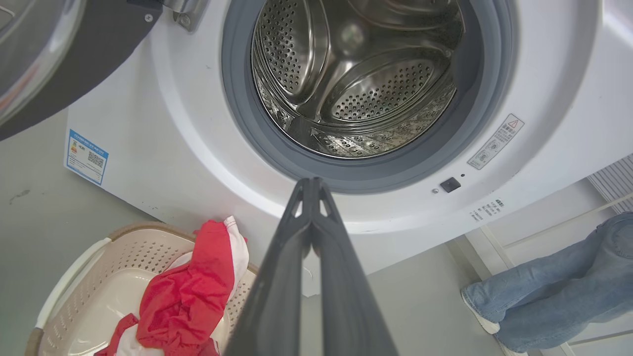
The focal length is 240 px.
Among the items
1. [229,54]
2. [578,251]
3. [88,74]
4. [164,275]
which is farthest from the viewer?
[578,251]

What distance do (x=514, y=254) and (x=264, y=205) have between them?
6.338 ft

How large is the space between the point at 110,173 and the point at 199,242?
211 millimetres

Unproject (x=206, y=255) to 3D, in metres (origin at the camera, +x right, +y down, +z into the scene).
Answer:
(-0.176, 0.139, 0.398)

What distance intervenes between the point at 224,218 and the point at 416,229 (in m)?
0.34

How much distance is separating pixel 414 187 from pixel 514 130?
5.81 inches

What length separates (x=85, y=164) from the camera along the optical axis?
1.381ft

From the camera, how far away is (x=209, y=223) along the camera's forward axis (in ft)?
1.38

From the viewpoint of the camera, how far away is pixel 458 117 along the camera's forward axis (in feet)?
1.06

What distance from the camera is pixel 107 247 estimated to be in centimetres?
32.1

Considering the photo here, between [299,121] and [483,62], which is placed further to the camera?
[299,121]

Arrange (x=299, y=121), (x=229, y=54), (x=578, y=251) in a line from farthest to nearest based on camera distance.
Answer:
(x=578, y=251) > (x=299, y=121) > (x=229, y=54)

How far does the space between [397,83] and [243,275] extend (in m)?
0.61

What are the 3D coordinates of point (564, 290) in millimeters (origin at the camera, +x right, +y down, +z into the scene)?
(1248, 597, 1149)

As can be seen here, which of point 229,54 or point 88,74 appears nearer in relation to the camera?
point 88,74

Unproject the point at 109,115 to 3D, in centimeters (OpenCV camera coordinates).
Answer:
(-29.8, -8.1, 34.7)

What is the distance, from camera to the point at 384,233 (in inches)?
16.59

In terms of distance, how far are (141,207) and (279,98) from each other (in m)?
0.44

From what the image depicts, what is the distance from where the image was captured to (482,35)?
24.6 cm

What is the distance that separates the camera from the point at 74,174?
0.46 meters

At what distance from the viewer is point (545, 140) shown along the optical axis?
0.947 feet

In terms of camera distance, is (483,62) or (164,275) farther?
(164,275)

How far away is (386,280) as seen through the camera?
0.93 metres
